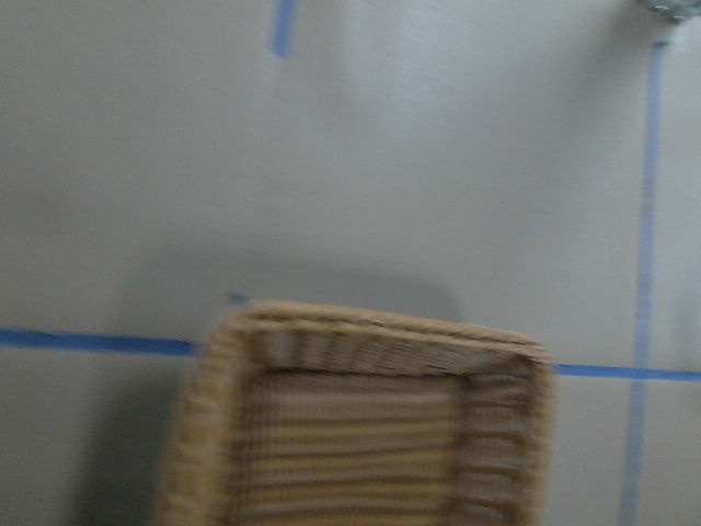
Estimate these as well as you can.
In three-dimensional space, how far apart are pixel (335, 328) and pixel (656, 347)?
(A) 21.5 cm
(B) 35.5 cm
B
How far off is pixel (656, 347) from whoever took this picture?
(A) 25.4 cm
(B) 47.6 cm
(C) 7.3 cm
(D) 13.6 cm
B
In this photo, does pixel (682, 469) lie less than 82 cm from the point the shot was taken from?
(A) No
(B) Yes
B
